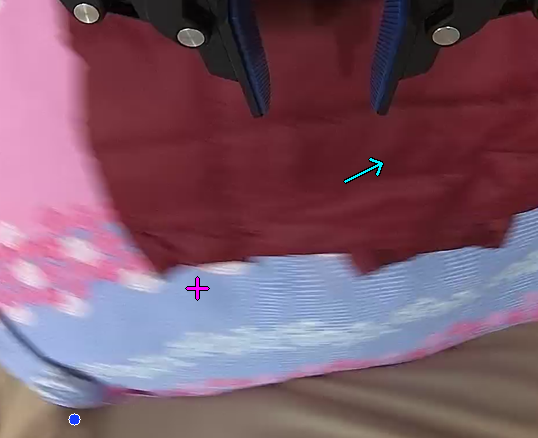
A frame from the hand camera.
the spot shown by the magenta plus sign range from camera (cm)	38.4
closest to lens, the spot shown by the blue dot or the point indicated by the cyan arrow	point indicated by the cyan arrow
